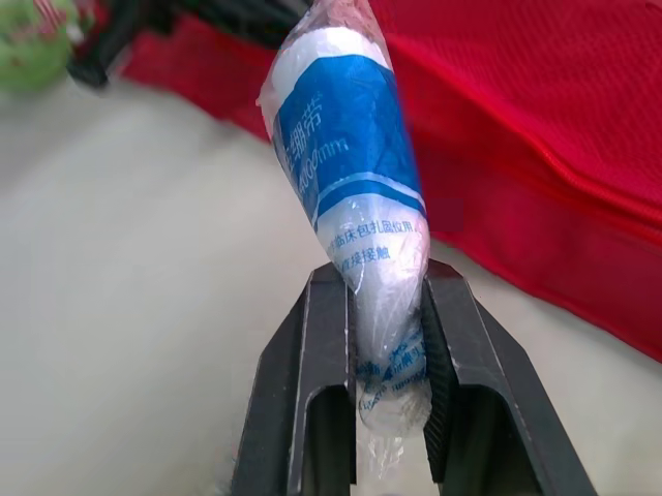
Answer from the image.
Measured from the camera, the point at (546, 142) is 15.0 cm away.
Measured from the camera, the point at (184, 248) is 16.6 cm away.
Measured from the camera, the point at (153, 200) is 18.2 cm away.
Measured from the camera, the point at (319, 355) is 6.1 cm away.
